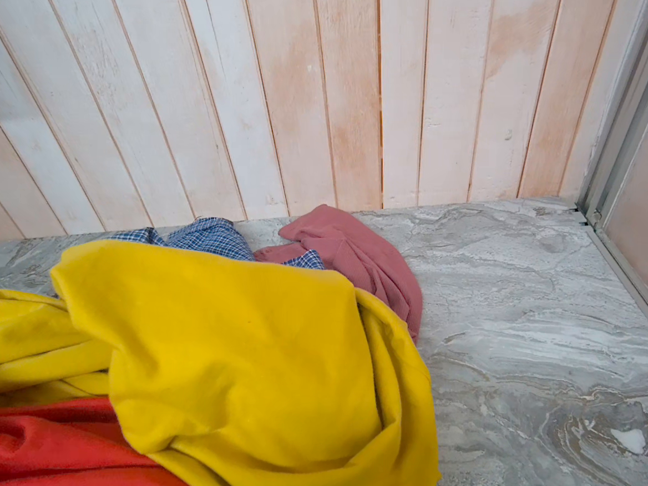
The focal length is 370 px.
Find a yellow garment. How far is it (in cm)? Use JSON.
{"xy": [269, 381], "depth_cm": 18.0}
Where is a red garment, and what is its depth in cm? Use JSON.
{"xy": [355, 252], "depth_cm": 38.9}
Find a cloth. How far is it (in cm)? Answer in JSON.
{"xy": [211, 236], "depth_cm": 43.7}
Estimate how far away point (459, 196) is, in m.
0.519
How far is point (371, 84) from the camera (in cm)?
43.3
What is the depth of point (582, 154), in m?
0.478
